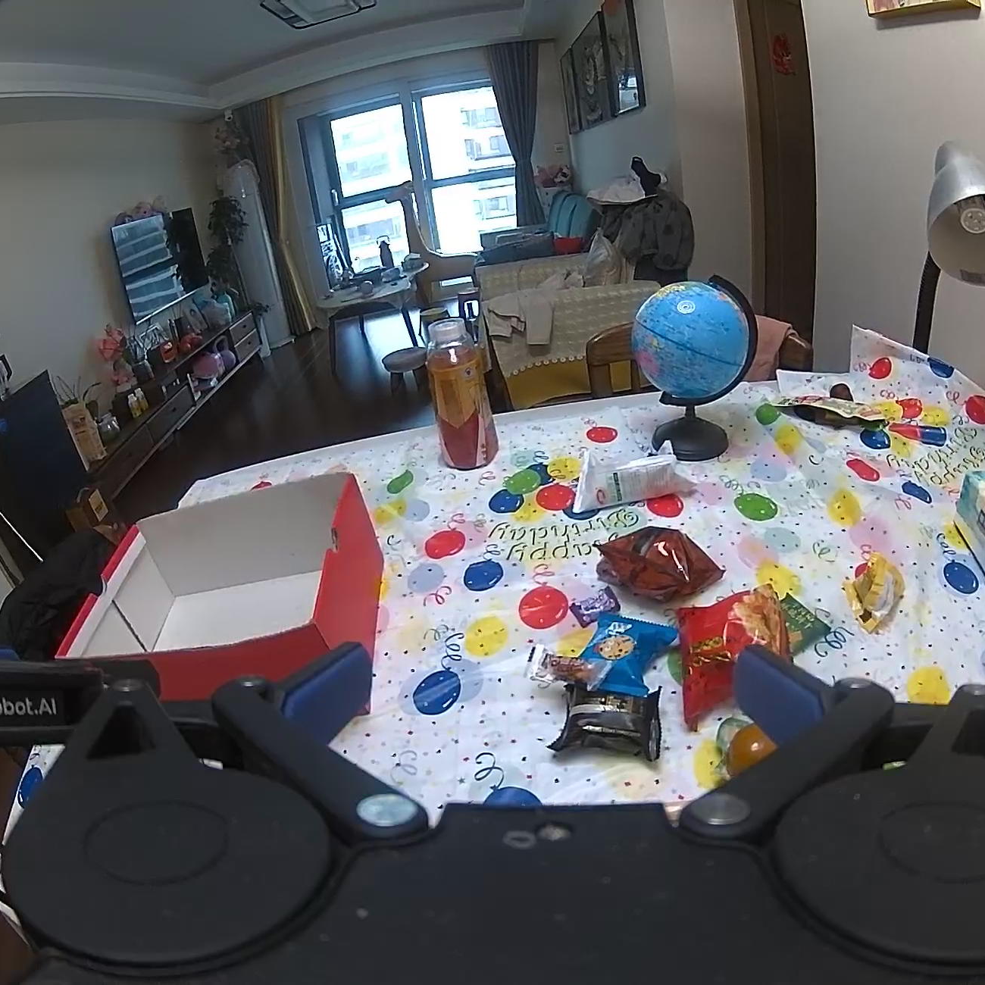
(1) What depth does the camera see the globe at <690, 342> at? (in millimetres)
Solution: 580 millimetres
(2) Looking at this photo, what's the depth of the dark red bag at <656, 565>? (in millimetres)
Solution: 449 millimetres
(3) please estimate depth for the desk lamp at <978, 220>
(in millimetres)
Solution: 415 millimetres
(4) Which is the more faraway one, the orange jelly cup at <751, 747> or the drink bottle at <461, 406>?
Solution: the drink bottle
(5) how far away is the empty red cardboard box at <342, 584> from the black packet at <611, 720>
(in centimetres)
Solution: 23.6 centimetres
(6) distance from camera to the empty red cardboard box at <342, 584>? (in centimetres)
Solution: 43.2 centimetres
